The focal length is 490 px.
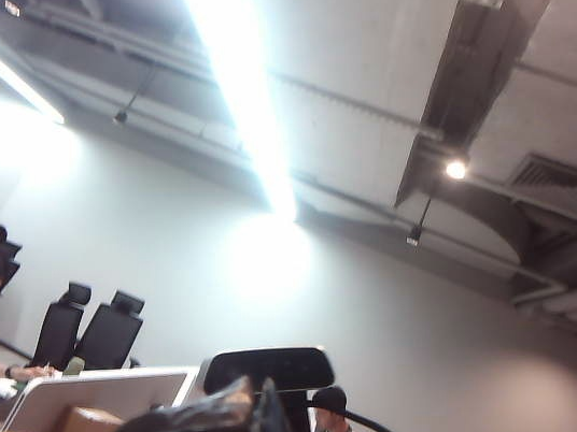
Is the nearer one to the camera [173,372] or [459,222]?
[173,372]

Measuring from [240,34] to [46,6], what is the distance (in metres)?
3.190

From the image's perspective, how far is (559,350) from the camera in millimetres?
4724

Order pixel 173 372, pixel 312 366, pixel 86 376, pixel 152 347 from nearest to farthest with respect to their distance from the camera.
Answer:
1. pixel 312 366
2. pixel 86 376
3. pixel 173 372
4. pixel 152 347

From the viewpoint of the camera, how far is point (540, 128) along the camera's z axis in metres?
2.938

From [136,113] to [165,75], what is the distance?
54.3 cm

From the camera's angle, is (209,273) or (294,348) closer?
(294,348)

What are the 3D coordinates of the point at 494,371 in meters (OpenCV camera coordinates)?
(1.967, 1.483, 4.675)

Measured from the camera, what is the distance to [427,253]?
5083mm

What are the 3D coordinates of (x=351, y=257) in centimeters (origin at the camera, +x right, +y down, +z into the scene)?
(65.8, 43.3, 508.7)

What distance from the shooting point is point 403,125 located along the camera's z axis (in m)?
2.764

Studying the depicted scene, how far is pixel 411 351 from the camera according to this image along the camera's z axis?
15.600 feet

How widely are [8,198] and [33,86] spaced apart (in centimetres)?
126.6

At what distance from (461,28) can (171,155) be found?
144.93 inches

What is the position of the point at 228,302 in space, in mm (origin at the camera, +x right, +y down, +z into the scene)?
(-594, 863, 4912)

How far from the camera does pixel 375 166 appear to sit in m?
3.536

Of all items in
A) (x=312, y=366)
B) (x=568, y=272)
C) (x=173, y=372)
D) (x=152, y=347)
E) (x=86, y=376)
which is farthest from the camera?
(x=152, y=347)

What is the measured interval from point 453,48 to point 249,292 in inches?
120.23

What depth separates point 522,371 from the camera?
15.308 feet

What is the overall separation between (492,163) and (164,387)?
270.9 centimetres

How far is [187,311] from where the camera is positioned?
4.887m

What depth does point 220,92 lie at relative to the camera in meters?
4.936
